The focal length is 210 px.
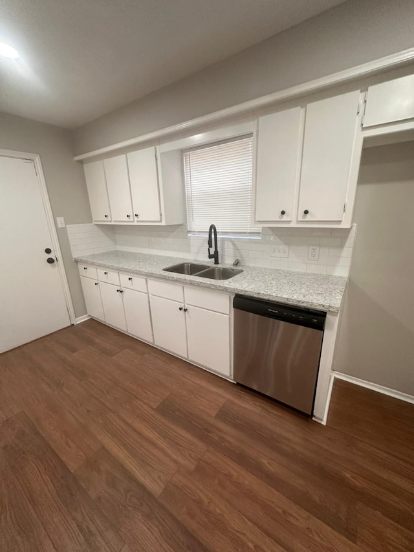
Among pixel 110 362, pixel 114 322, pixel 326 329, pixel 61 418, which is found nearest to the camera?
pixel 326 329

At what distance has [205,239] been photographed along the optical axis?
2.49 metres

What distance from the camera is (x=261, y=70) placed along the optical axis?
1534 millimetres

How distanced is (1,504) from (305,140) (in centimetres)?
286

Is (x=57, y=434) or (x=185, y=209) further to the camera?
(x=185, y=209)

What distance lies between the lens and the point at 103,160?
2670mm

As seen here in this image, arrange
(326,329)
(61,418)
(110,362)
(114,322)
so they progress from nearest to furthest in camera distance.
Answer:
1. (326,329)
2. (61,418)
3. (110,362)
4. (114,322)

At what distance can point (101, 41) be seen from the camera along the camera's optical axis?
4.71 ft

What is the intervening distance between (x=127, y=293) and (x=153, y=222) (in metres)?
0.88

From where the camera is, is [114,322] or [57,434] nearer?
[57,434]

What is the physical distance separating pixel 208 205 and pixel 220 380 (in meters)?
1.83

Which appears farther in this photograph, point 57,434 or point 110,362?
point 110,362

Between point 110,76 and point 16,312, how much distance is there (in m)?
2.70

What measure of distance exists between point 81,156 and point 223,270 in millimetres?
2377

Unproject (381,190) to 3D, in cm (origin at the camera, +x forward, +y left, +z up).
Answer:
(156, -126, 62)

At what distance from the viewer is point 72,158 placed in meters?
2.86

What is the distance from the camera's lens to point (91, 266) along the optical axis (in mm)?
2871

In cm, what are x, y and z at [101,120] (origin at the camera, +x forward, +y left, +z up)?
(254, 125, 183)

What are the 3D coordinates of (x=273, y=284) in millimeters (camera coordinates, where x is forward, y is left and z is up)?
(1660, -512, -65)

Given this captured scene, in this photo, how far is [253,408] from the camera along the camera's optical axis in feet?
5.67

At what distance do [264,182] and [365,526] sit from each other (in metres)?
2.08

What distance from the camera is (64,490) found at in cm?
125

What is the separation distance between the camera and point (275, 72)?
1490mm
